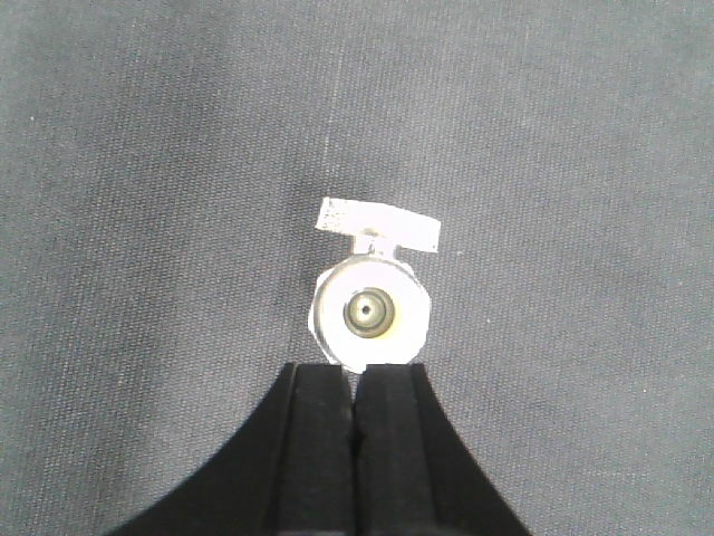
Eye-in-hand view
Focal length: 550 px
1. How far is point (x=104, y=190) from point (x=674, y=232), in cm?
28.1
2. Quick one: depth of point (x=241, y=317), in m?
0.268
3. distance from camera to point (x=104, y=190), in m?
0.268
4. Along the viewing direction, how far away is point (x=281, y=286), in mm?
271
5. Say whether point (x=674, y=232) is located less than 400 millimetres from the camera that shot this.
yes
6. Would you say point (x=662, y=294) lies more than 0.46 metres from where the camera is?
no
